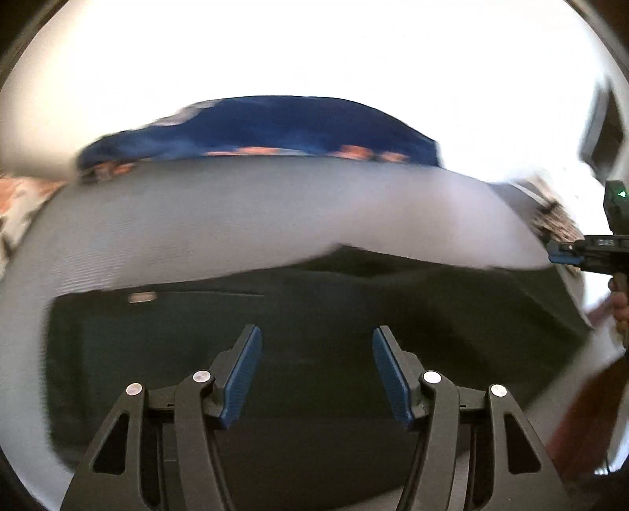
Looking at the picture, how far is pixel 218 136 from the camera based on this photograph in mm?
357

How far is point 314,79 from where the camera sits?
15.45 inches

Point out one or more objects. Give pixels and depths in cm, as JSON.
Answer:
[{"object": "black pants", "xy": [315, 299], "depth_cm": 23.5}, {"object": "blue patterned cloth", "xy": [275, 126], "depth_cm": 37.5}, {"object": "grey honeycomb mat", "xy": [236, 212], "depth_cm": 32.5}]

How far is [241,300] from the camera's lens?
219 millimetres

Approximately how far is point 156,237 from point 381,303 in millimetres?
293

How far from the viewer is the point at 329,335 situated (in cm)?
21.5

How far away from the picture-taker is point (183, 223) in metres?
0.296

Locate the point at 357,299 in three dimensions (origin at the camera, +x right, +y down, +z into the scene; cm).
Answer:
(4.5, 3.4, 24.5)

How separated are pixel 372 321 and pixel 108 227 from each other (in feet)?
1.291

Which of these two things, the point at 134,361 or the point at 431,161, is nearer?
the point at 134,361

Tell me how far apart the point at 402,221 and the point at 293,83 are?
354 millimetres

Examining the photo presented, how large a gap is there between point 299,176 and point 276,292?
0.261 metres

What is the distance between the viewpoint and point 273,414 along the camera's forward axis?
0.530ft

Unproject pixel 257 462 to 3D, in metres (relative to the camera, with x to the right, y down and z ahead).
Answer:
(-0.042, 0.144, 0.133)

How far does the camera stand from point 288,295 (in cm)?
23.2

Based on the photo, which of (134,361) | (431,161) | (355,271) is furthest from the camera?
(431,161)

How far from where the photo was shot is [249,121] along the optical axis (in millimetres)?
359

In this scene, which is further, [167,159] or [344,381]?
[167,159]
